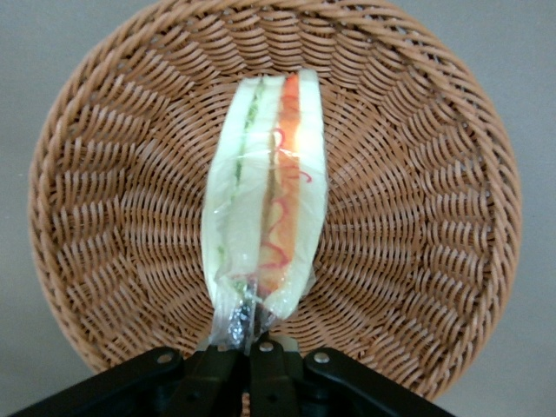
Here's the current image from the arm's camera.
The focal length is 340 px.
Question: closer one? the surface at <527, 43> / the surface at <303, 216>
Answer: The surface at <303, 216>.

Question: Between the surface at <325, 351> and the surface at <514, 49>, which is nearer the lens?
Answer: The surface at <325, 351>.

Question: Depth estimate for the surface at <215, 128>, please.
Answer: 226 millimetres.

Question: Checking: how far is the surface at <60, 75> from my camera right now?
Answer: 239 millimetres.

